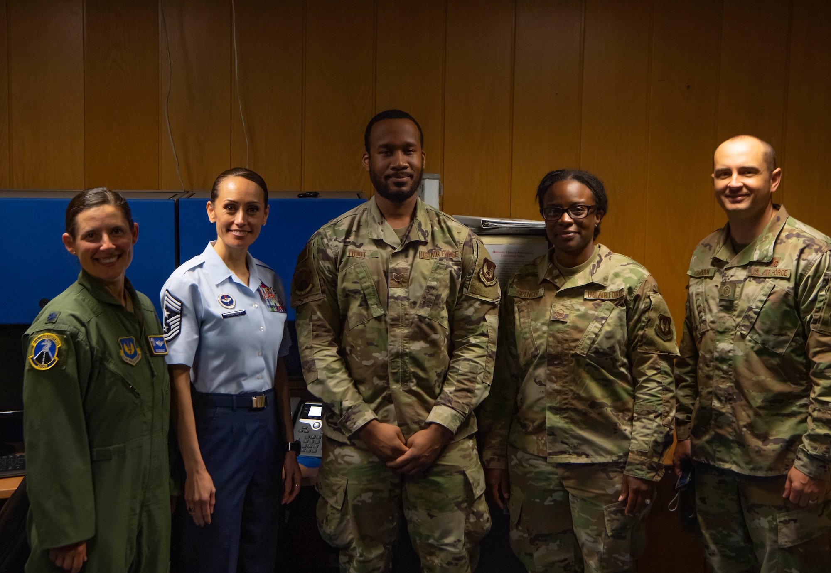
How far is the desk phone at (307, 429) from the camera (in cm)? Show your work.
Edge pixels: (307, 401), (307, 456)
Actual size parallel to the image plane ≈ 18.8 cm
Size in the image = 456 - 401 = 55 px
Focal length ≈ 600 px
Distance = focal length · actual size / size in the image = 600 · 18.8 / 55 = 205.1 cm
